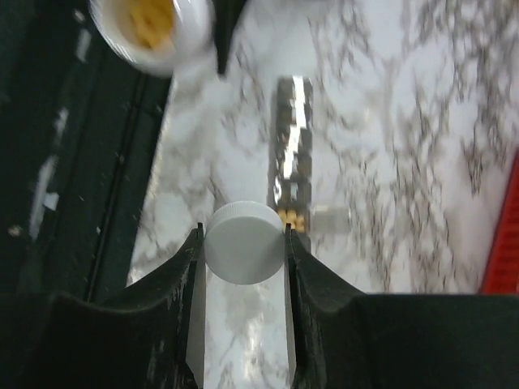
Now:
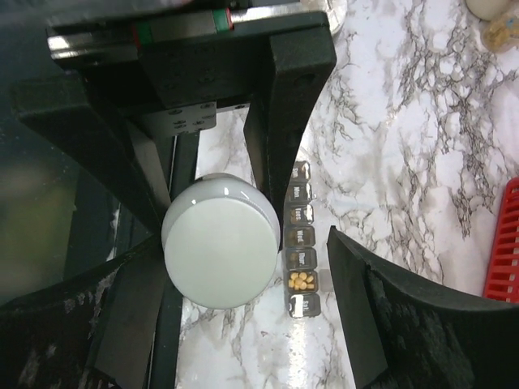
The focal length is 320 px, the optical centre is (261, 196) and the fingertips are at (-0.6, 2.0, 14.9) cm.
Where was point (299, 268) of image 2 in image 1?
[289, 203]
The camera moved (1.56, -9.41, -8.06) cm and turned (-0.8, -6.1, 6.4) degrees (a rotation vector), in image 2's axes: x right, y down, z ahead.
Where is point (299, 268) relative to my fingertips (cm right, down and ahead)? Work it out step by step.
Match in image 1: (289, 203)
Lens distortion: small
Corrected for the turn = (289, 203) rotated by (0.8, 6.1, -6.4) degrees = (324, 193)
Parallax in y = 193 − 268 = -75 px
Pixels from centre = 193 − 196 = -3 px
Depth = (focal length × move down − pixels from centre × move ahead) / parallax = (320 × (-9.41) − (-3) × (-8.06)) / (-75) = (-3011.2 − 24.18) / (-75) = -3035.38 / (-75) = 40.5 cm
Right of the camera = (x − centre x) × depth / focal length = (299 − 261) × 40.5 / 320 = 4.8 cm
Down from the camera = (y − centre y) × depth / focal length = (268 − 196) × 40.5 / 320 = 9.1 cm
From the fingertips = (right, down, depth) − fingertips = (4.8, 9.1, 40.5) − (-0.6, 2.0, 14.9) = (5.4, 7.1, 25.6) cm
Between the fingers? no
